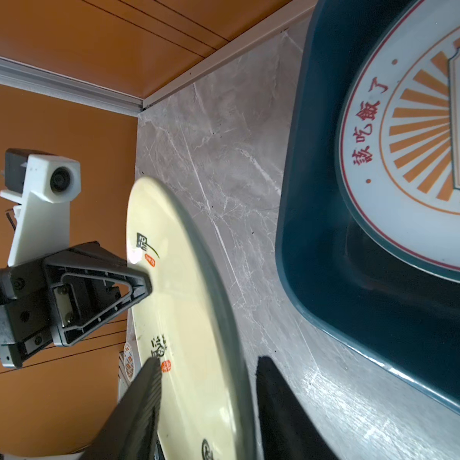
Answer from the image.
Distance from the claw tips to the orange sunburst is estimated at 0.20 m.
